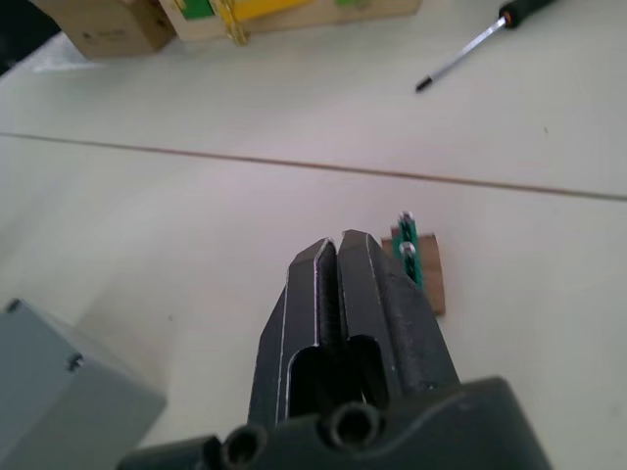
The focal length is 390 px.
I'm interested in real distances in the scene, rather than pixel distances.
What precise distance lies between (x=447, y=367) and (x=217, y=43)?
0.426 meters

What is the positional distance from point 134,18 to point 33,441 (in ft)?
1.458

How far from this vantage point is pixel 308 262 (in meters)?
0.081

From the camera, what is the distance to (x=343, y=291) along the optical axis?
7.3 centimetres

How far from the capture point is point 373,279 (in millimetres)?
71

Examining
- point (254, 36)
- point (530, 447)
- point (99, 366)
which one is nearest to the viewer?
point (530, 447)

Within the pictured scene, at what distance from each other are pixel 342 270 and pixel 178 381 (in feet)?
0.452

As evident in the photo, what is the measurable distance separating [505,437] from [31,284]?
0.316 m

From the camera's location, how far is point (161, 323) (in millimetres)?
206

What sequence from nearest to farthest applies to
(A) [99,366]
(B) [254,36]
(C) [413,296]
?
(C) [413,296]
(A) [99,366]
(B) [254,36]

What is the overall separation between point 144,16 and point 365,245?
0.481 metres

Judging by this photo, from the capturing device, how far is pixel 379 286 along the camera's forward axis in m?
0.070

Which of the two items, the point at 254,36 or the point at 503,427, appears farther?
the point at 254,36

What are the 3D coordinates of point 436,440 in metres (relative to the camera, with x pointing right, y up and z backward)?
(0.014, -0.024, -0.045)

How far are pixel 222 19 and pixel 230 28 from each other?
0.014 metres

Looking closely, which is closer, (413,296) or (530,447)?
(530,447)

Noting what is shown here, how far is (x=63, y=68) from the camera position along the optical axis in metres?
0.510

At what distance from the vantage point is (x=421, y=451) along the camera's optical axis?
0.045 m

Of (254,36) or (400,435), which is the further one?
(254,36)

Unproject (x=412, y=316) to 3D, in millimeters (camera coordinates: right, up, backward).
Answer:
(16, -14, -64)

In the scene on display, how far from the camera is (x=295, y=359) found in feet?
0.205

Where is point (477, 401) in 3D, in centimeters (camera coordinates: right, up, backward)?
(2.0, -2.1, -4.7)

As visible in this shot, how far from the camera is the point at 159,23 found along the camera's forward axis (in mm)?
450
